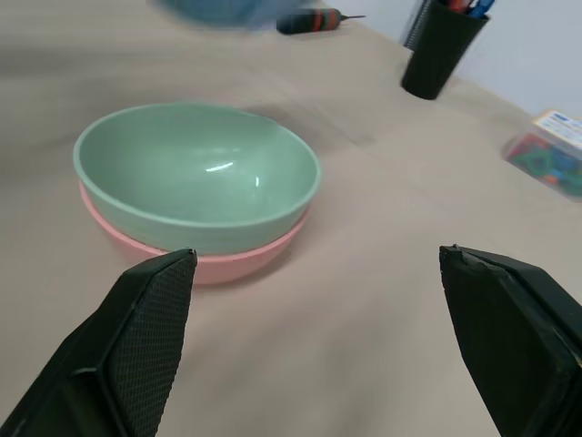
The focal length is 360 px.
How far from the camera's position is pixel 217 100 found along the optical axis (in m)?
0.40

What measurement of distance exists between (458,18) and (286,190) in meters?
0.38

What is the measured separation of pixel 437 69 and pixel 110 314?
0.56 metres

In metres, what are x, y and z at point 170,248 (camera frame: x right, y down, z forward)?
(-0.058, 0.015, 0.180)

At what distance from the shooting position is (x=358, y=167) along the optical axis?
369mm

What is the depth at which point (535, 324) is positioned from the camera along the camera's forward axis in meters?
0.06

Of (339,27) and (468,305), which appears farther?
(339,27)

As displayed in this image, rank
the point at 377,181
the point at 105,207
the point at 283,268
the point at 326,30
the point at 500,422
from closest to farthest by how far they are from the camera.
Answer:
the point at 500,422, the point at 105,207, the point at 283,268, the point at 377,181, the point at 326,30

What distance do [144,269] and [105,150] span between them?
167 millimetres

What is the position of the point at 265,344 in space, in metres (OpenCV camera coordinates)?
(-0.012, 0.075, 0.213)

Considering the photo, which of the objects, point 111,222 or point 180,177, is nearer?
point 111,222

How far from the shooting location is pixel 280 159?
10.41 inches

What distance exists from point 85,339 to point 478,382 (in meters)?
0.08

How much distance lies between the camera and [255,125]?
264 mm

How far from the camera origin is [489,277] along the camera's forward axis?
0.243 ft

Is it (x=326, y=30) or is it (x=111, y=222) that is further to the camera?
(x=326, y=30)

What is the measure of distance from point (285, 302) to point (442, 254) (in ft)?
0.49

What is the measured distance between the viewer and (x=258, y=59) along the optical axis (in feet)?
1.63

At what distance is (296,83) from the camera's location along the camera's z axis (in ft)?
1.55

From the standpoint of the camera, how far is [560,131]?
1.441 ft

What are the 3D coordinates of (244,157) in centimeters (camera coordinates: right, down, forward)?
(-3.2, -4.7, 27.6)

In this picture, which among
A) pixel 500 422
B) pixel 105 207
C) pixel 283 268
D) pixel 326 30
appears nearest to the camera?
pixel 500 422
